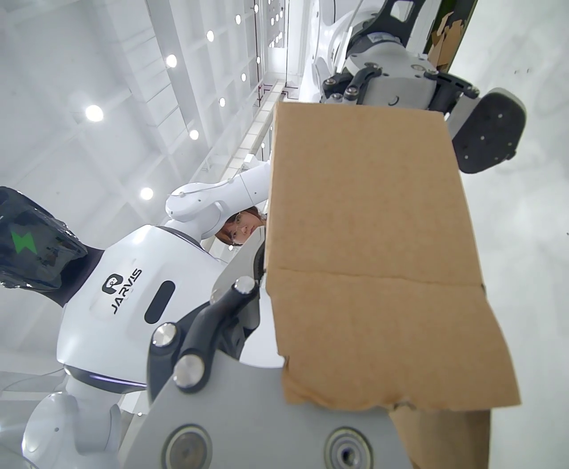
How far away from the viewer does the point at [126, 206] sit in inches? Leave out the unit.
162.2
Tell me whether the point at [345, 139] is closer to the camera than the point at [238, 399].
no
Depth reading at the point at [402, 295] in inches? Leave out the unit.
2.4
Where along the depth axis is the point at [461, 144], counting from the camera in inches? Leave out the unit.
5.9
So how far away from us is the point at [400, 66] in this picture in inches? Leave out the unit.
6.2
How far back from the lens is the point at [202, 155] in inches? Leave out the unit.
224.1
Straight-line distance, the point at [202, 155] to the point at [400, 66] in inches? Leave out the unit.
242.4
